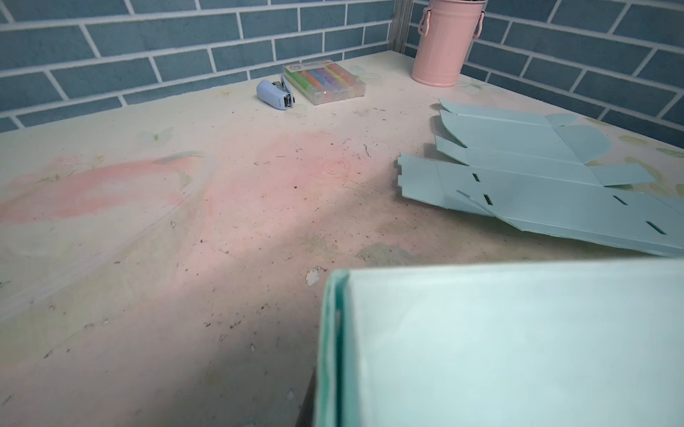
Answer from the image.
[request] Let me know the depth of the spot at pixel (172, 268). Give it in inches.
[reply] Looks like 7.5 inches.
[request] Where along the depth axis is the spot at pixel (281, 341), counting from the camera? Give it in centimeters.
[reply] Depth: 15.7 centimeters.
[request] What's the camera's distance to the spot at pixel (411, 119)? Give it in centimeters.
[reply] About 37.5 centimeters from the camera.
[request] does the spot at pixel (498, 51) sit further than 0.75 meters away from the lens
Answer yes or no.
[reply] No.
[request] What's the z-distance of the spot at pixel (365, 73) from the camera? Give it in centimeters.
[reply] It's roughly 50.6 centimeters from the lens.
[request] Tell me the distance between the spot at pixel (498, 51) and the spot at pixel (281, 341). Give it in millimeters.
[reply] approx 687 millimeters
